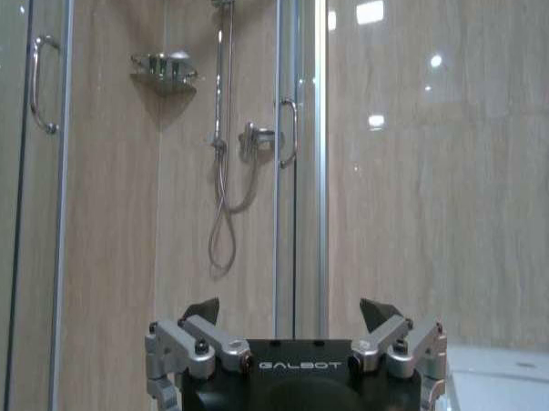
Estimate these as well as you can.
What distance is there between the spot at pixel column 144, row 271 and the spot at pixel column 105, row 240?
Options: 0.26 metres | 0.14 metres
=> 0.26 metres
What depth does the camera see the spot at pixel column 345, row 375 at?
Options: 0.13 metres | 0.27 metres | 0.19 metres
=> 0.13 metres
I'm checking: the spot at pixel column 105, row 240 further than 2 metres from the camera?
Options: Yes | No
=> No
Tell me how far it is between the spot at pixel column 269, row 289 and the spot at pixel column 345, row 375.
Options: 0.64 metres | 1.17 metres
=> 1.17 metres
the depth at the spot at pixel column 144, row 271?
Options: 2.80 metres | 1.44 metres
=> 1.44 metres
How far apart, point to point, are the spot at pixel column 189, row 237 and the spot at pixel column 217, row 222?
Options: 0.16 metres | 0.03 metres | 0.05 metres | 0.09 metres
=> 0.16 metres
